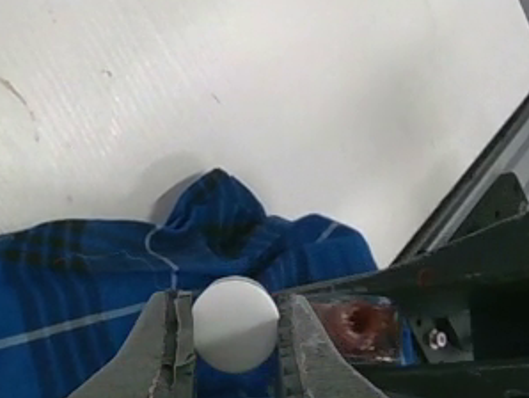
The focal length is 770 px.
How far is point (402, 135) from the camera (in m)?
0.575
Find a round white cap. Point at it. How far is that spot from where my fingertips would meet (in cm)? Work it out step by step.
Where the fingertips would meet: at (241, 311), depth ~ 14.9 cm
Round white cap: at (235, 327), depth ~ 12.9 cm
Forward = object depth - fingertip depth = 12.9 - 14.9 = -2.0 cm
Right of the fingertips ~ -0.1 cm
Down from the fingertips ~ 0.0 cm
Total distance = sqrt(forward**2 + right**2 + down**2) = sqrt((-2.0)**2 + (-0.1)**2 + 0.0**2) = 2.0 cm
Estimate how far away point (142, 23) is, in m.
0.431
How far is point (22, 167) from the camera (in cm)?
37.4
